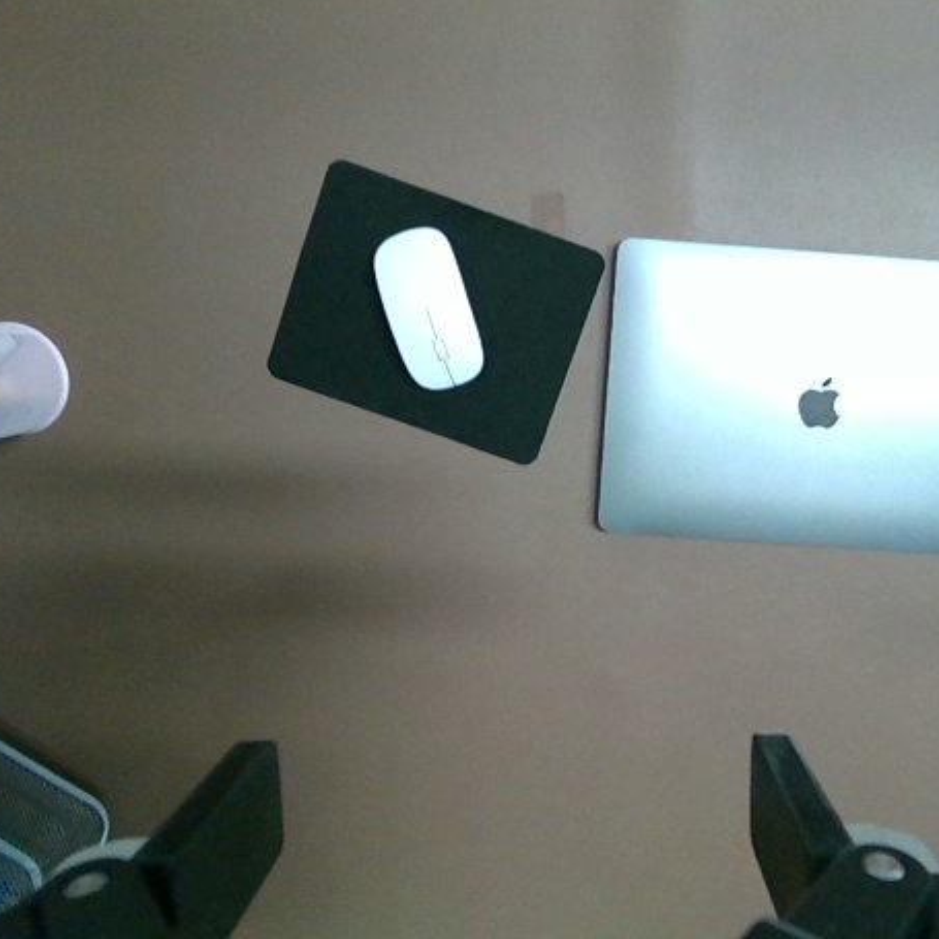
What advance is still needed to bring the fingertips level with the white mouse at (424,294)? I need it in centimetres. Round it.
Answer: 40cm.
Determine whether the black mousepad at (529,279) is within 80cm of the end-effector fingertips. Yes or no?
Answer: Yes.
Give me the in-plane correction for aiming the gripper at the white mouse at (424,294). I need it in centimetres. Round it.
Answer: Left 9cm and up 14cm.
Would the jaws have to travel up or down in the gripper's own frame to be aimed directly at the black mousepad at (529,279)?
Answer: Up.
